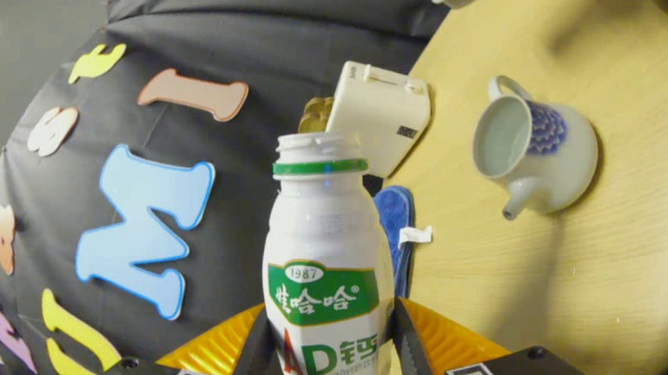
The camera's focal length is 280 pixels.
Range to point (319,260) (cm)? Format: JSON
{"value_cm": 9.6}
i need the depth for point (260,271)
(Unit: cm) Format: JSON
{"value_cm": 50.1}
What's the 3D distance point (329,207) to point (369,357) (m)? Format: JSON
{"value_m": 0.078}
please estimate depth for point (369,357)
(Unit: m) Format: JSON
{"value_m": 0.100}
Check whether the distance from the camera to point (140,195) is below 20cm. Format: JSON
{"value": false}
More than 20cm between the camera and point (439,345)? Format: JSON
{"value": false}
